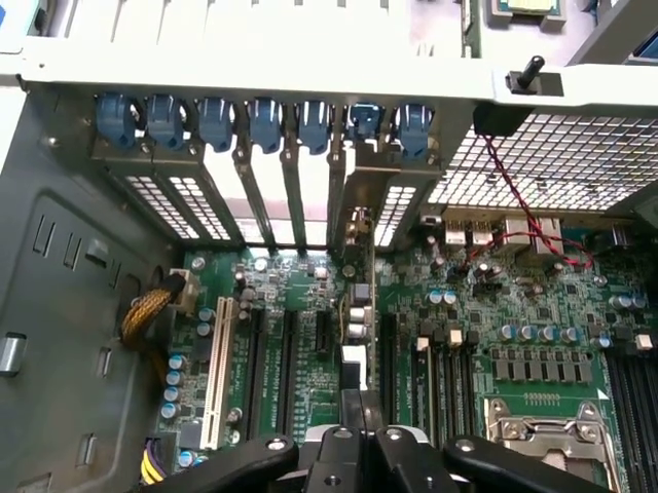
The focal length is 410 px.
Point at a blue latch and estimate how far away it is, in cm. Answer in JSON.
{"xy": [115, 120], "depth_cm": 16.0}
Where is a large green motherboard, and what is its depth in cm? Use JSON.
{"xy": [469, 364], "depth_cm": 24.9}
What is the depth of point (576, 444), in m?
0.23
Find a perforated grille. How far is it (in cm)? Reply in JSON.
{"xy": [574, 163], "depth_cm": 19.9}
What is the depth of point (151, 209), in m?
0.22
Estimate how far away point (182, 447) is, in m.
0.23
